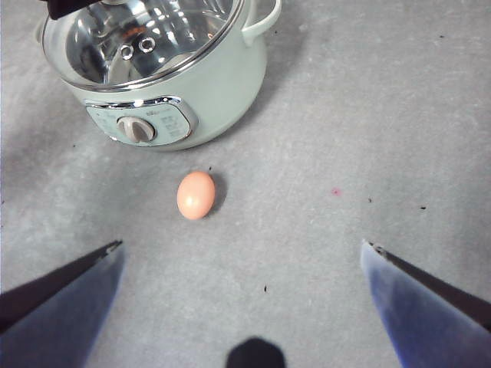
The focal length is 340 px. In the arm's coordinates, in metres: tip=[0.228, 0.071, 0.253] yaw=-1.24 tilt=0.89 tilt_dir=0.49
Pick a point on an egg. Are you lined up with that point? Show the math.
Egg: at (196, 195)
Spot straight below the gripper: (295, 326)
Offset right in the picture ≈ -0.101 m
Offset up in the picture ≈ 0.131 m
Picture right, in the arm's axes = (cos(yaw), sin(yaw)) = (cos(-1.24), sin(-1.24)) = (0.325, -0.946)
Picture up, in the arm's axes = (-sin(yaw), cos(yaw)) = (0.946, 0.325)
Move = offset right × picture right + offset up × picture up = -0.101 × (0.325, -0.946) + 0.131 × (0.946, 0.325) = (0.091, 0.138) m
Goal = tip + move = (0.228, 0.071) + (0.091, 0.138) = (0.319, 0.209) m
Length of the move = √(0.091² + 0.138²) = 0.165 m
Lined up (within 0.02 m)? 0.165 ≥ 0.02, so no
